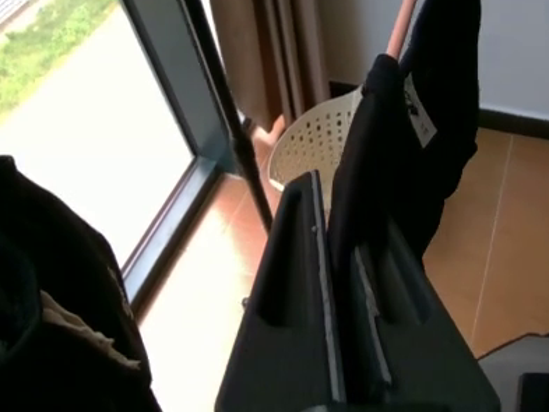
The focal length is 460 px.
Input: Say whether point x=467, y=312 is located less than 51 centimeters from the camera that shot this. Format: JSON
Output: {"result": false}
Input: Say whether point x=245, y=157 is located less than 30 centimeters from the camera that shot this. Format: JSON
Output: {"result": false}
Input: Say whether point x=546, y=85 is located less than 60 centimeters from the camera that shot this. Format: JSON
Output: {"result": false}
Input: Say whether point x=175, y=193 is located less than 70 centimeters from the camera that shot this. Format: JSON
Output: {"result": false}
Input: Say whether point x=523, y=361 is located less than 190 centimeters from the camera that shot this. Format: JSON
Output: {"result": true}
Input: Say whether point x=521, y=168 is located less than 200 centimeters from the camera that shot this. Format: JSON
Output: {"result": true}
